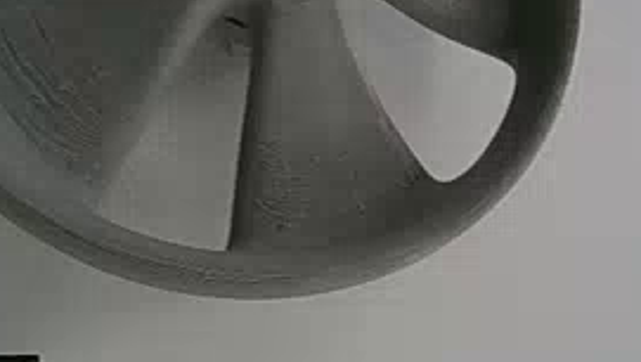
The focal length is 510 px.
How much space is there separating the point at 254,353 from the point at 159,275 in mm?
125

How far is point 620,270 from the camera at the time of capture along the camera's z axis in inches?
12.48

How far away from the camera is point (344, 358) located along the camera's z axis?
28.5cm

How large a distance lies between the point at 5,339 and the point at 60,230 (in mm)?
140

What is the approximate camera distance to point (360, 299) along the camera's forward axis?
291 mm

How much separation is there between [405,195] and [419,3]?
0.09m

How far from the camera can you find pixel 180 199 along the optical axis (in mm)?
280

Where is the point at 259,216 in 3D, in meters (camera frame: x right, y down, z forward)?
(-0.024, 0.013, 0.198)

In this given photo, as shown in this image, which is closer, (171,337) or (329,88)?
(329,88)

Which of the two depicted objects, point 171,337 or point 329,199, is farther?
point 171,337

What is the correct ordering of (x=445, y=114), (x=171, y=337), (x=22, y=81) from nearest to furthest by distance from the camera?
(x=22, y=81) < (x=171, y=337) < (x=445, y=114)

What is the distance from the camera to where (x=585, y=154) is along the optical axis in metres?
0.32

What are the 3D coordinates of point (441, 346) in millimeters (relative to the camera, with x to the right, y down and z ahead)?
(67, 92, 294)

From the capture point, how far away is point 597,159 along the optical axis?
32.2 cm

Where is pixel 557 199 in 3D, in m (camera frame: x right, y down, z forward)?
(0.143, 0.011, 0.315)

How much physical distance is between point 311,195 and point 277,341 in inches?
4.53

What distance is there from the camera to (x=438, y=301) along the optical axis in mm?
297

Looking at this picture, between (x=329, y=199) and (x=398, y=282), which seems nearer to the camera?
(x=329, y=199)

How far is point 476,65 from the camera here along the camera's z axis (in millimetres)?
317

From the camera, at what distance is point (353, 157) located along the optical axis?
0.21m

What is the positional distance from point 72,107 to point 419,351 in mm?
219

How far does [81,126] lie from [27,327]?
5.38 inches

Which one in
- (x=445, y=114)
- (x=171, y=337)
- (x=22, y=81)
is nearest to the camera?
(x=22, y=81)
